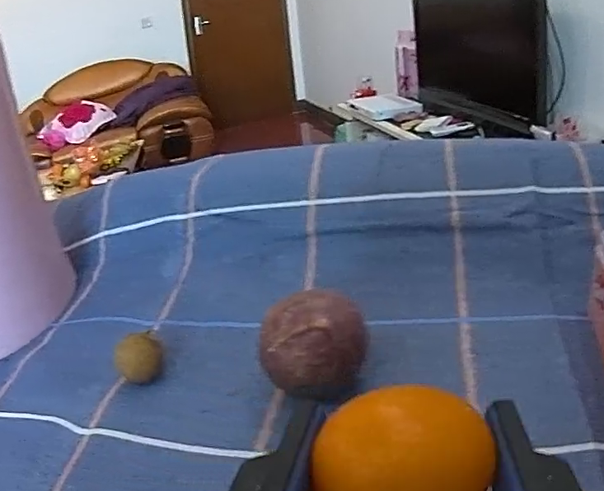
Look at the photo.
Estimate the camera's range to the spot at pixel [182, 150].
10.4 ft.
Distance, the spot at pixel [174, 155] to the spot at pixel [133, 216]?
9.6 ft.
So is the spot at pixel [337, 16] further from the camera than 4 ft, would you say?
Yes.
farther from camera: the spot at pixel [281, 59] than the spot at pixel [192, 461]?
Yes.
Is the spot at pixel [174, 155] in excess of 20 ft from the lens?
No.
